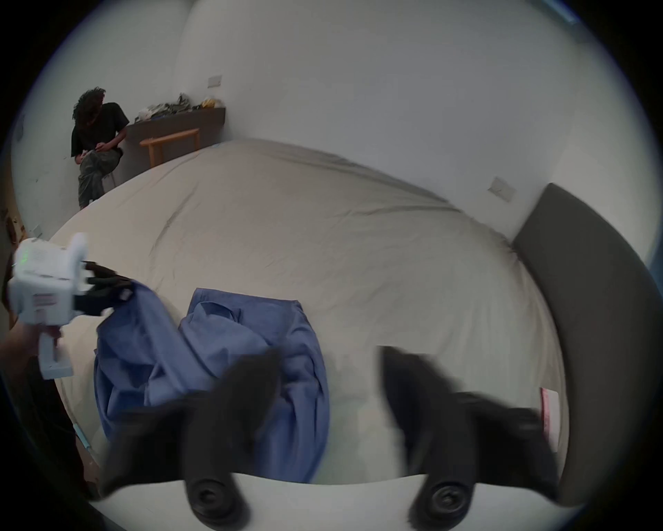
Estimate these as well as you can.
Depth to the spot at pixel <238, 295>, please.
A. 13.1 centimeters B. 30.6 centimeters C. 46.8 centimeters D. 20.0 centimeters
B
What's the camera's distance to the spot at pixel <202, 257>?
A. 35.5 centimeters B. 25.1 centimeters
A
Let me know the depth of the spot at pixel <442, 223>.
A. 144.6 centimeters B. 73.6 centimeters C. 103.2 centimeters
B
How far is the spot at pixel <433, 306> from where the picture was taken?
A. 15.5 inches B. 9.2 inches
A
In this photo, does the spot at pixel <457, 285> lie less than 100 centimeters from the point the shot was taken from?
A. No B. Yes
B
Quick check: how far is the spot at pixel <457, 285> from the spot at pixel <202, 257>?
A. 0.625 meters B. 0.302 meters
A
